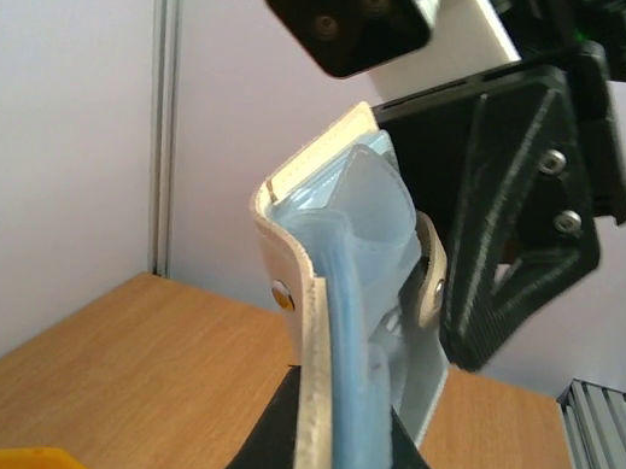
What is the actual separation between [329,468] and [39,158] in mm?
635

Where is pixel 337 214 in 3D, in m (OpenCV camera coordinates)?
(0.006, -0.005, 0.118)

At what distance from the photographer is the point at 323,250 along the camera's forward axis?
0.103 metres

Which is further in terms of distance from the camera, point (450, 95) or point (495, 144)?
point (450, 95)

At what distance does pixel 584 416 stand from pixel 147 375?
1.958 ft

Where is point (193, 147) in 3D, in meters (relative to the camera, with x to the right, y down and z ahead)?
(-0.200, -0.146, 0.795)

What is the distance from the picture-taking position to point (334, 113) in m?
0.705

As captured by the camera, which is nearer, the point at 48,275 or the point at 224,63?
the point at 48,275

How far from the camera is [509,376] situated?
756mm

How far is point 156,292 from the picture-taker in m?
0.798

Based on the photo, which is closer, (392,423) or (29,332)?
(392,423)

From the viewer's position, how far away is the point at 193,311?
0.759 metres

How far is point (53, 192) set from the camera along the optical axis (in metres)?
0.625

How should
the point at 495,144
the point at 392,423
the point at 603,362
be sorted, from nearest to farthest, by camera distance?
1. the point at 392,423
2. the point at 495,144
3. the point at 603,362

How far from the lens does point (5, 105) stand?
1.733 ft

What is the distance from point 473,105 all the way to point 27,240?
0.619 m

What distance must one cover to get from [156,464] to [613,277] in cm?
64.0

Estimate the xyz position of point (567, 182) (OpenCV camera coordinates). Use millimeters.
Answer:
(75, -15, 136)

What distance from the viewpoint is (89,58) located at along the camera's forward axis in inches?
24.60

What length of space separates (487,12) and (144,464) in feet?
1.684

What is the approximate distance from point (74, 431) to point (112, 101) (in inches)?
17.24

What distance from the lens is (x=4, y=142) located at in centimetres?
54.0

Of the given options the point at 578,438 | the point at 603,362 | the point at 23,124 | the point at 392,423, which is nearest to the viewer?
the point at 392,423
